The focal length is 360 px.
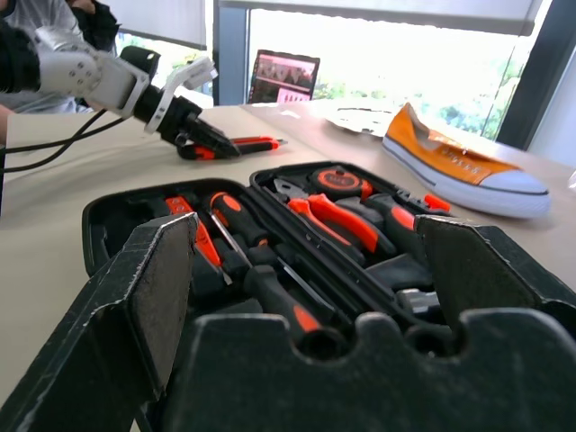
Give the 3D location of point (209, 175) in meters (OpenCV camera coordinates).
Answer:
(-0.085, -0.046, 0.419)

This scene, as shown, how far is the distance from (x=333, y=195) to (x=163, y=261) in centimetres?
30.0

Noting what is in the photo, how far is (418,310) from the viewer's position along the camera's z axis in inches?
8.74

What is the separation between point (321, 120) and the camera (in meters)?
0.694

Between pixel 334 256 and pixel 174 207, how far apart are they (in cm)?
14.8

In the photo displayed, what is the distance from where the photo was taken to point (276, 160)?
48.3cm

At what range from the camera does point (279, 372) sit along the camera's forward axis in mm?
45

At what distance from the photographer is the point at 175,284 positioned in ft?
0.266

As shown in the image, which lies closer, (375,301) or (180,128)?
(375,301)

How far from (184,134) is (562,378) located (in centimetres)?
43.7

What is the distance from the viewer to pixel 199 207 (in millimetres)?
328

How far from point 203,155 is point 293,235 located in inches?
8.87

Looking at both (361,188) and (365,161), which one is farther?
(365,161)

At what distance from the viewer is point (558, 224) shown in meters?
0.406

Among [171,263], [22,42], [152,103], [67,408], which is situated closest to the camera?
[67,408]

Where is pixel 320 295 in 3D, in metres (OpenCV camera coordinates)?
(0.026, 0.054, 0.236)

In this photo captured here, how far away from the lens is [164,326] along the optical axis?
0.232 ft

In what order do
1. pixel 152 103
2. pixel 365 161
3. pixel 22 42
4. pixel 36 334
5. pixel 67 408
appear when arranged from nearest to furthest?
pixel 67 408 < pixel 36 334 < pixel 22 42 < pixel 152 103 < pixel 365 161

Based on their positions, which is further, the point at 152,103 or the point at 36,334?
the point at 152,103

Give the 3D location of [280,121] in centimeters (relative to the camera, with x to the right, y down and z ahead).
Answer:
(-0.3, -17.2, 66.0)

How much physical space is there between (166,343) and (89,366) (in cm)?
1.7

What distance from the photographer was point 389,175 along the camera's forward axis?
0.471 m

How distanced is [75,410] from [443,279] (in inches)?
3.21
